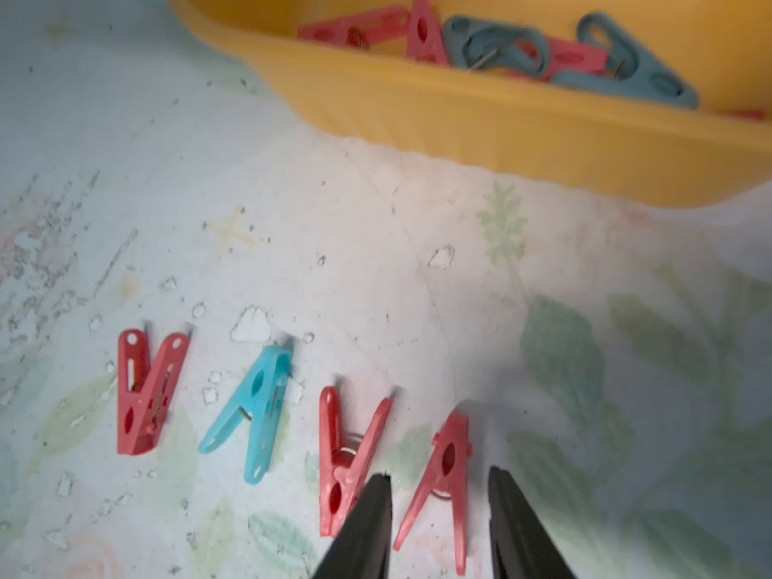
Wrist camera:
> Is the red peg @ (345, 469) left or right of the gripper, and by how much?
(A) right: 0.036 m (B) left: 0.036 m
B
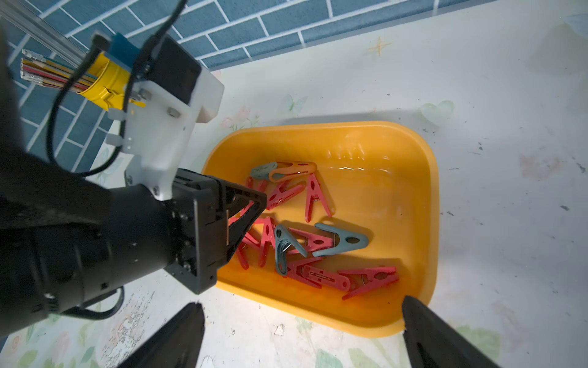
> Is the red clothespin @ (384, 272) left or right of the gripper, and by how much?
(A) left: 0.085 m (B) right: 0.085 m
B
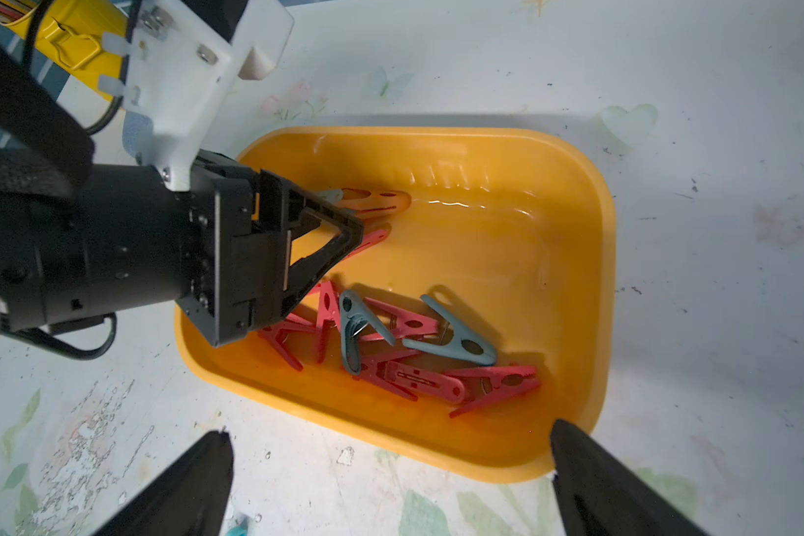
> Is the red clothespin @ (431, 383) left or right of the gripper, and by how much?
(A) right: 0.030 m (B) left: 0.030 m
A
